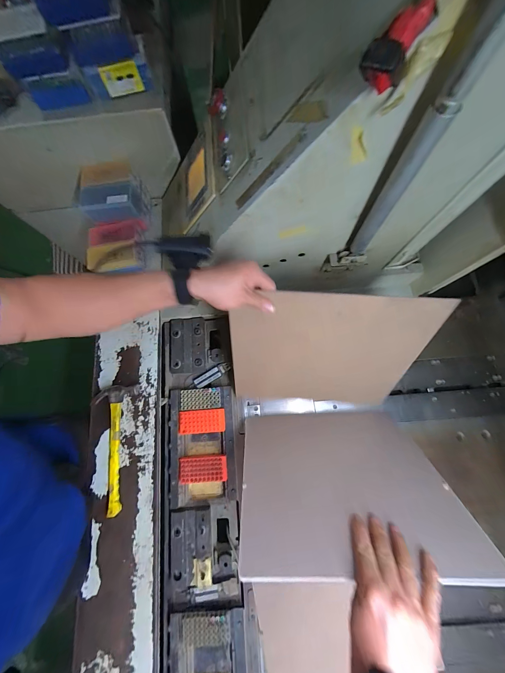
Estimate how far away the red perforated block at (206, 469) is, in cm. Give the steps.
Edges: (178, 471), (227, 468)
True size: about 11.7 cm
Apparent size = sqrt((227 - 178)^2 + (471 - 468)^2) = 49 px
Focal length: about 240 px
Distance = focal length * true size / apparent size = 240 * 11.7 / 49 = 57.3 cm
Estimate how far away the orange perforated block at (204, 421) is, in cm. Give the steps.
Edges: (178, 423), (225, 420)
True size: about 11.6 cm
Apparent size = sqrt((225 - 178)^2 + (423 - 420)^2) = 47 px
Distance = focal length * true size / apparent size = 240 * 11.6 / 47 = 59.2 cm
